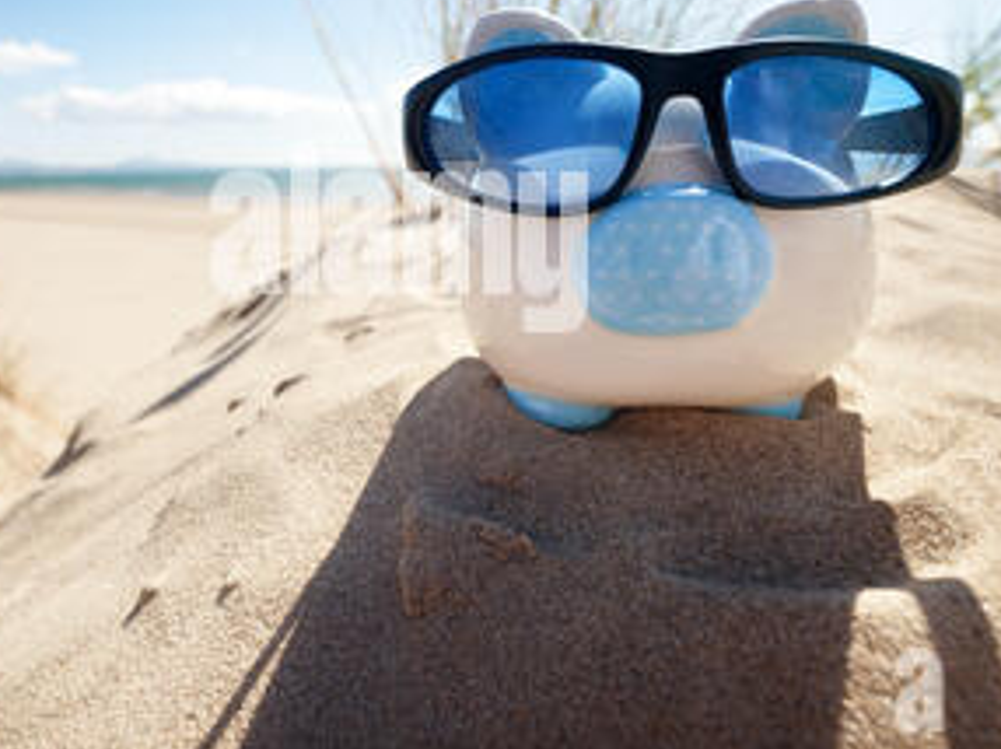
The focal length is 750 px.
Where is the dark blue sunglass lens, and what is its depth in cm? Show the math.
Location: (537, 131)
Edges: (428, 141), (638, 120)
Span in pixels = sqrt((638 - 428)**2 + (141 - 120)**2) = 211 px
True span ~ 5.8 cm
Distance = focal length * true span / span in pixels = 750 * 5.8 / 211 = 20.6 cm
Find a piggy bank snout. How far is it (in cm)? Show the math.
Location: (673, 260)
Edges: (579, 274), (768, 246)
Span in pixels = sqrt((768 - 579)**2 + (274 - 246)**2) = 191 px
True span ~ 4.6 cm
Distance = focal length * true span / span in pixels = 750 * 4.6 / 191 = 18.1 cm
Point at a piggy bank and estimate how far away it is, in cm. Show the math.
Location: (670, 271)
Edges: (474, 337), (866, 208)
Span in pixels = sqrt((866 - 474)**2 + (337 - 208)**2) = 413 px
True span ~ 10.3 cm
Distance = focal length * true span / span in pixels = 750 * 10.3 / 413 = 18.7 cm
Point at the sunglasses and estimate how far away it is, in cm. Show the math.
Location: (736, 89)
Edges: (407, 124), (960, 117)
Span in pixels = sqrt((960 - 407)**2 + (124 - 117)**2) = 553 px
True span ~ 14.6 cm
Distance = focal length * true span / span in pixels = 750 * 14.6 / 553 = 19.8 cm
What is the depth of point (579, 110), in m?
0.203
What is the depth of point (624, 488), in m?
0.185
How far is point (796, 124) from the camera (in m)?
0.198
